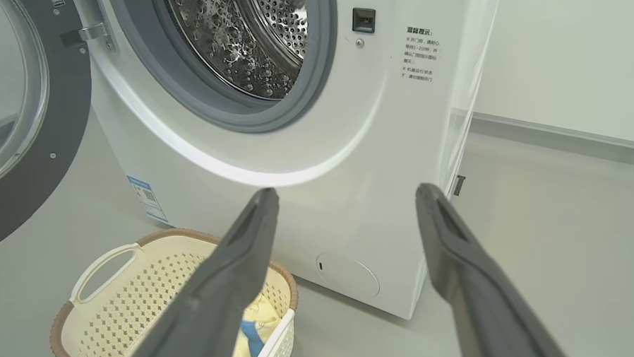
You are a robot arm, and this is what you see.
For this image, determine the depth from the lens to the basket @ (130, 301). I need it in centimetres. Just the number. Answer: 54.5
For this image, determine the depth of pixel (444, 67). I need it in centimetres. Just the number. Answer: 27.5
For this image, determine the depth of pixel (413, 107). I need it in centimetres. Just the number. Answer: 31.0
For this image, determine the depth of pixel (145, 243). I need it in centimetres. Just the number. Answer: 54.3
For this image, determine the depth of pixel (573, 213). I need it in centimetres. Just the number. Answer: 70.8
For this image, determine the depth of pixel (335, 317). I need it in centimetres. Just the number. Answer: 57.3
